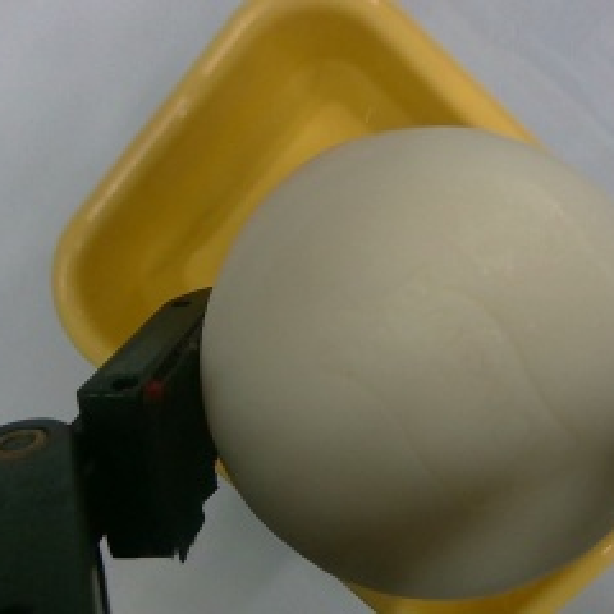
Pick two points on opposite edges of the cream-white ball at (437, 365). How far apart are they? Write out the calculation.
Real size ≈ 6.4 cm
Edge pixels: (295, 549), (583, 179)
Apparent size = √((583 - 295)² + (549 - 179)²) = 469 px
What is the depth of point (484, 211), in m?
0.07
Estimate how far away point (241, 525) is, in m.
0.16
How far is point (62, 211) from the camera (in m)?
0.15
